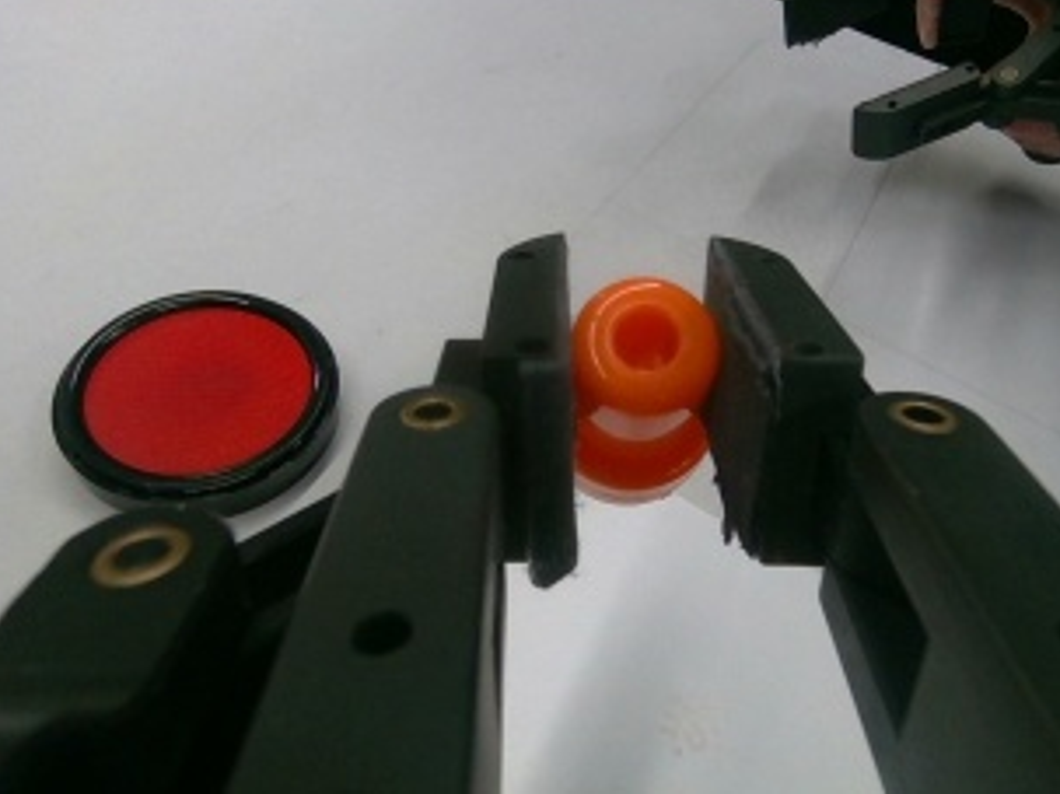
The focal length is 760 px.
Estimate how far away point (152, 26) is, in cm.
31.4
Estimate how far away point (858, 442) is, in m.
0.08
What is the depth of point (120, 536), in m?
0.06
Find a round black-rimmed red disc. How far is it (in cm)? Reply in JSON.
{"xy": [194, 397], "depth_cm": 19.6}
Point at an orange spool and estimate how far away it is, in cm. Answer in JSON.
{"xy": [641, 327], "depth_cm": 10.4}
